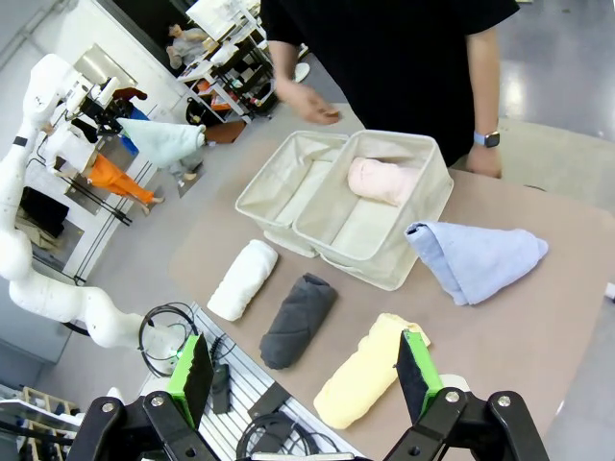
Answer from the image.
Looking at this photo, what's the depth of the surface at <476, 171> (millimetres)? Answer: about 695 mm
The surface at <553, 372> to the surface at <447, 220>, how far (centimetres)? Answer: about 37 cm
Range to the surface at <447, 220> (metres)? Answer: about 0.68 m
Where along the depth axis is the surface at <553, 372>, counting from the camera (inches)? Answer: about 16 in
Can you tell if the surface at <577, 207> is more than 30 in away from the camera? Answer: no
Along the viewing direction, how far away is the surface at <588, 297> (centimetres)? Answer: about 42 cm
